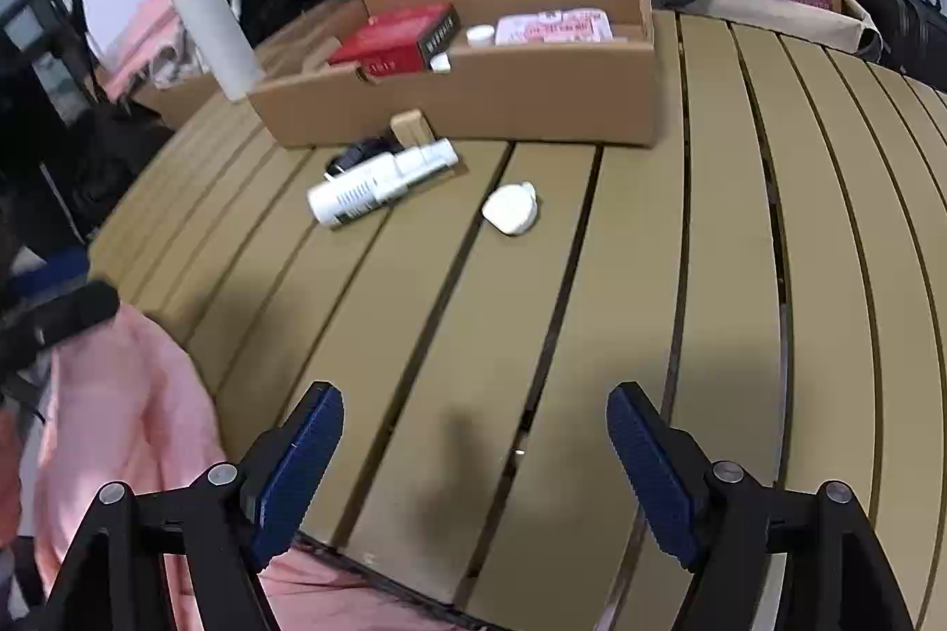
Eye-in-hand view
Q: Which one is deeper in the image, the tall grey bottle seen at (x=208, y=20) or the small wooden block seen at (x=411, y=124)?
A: The tall grey bottle is the farther one.
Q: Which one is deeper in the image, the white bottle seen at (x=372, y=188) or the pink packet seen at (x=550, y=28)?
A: The pink packet is the farther one.
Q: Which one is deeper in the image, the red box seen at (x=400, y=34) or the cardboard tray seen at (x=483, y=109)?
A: The red box is the farther one.
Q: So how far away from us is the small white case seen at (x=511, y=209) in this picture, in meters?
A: I'd estimate 0.231 meters.
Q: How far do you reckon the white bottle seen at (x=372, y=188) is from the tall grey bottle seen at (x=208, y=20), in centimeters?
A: roughly 39.4 centimeters
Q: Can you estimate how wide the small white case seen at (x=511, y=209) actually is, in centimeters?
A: Around 3.3 centimeters across.
